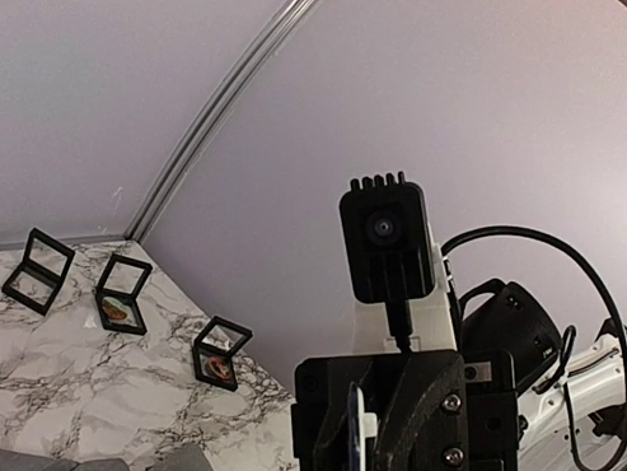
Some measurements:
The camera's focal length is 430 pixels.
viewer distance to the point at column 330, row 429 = 11.2 centimeters
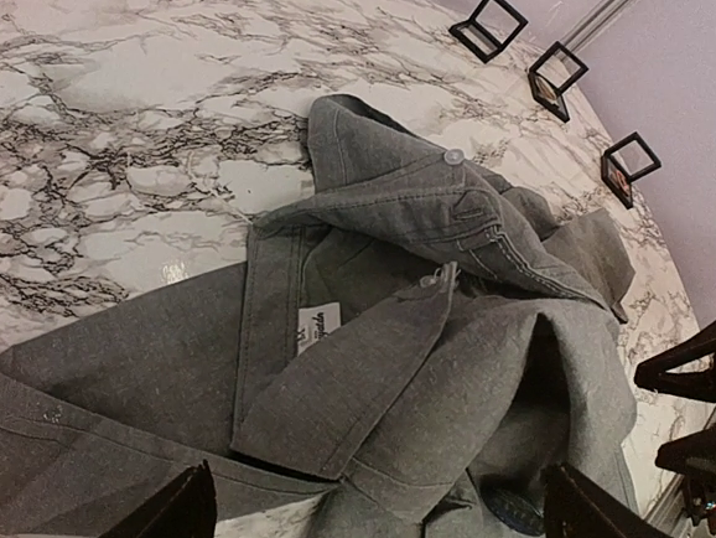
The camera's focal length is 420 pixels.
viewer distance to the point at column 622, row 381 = 14.1 centimeters
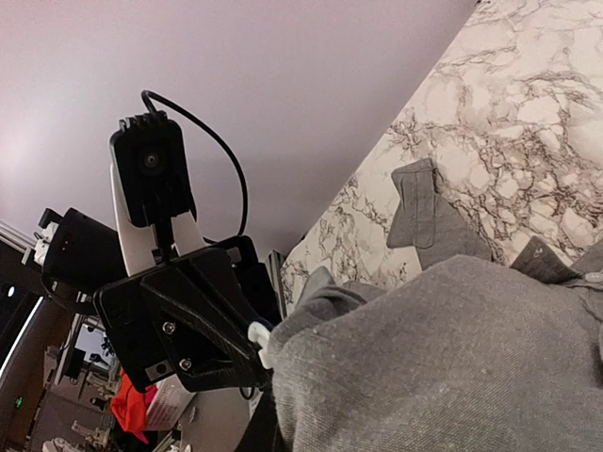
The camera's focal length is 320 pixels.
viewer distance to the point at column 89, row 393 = 252.2 centimeters
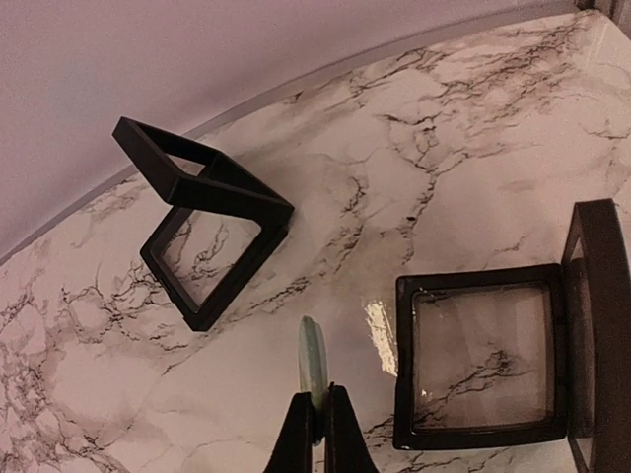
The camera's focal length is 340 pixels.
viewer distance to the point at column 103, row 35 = 15.8 centimeters
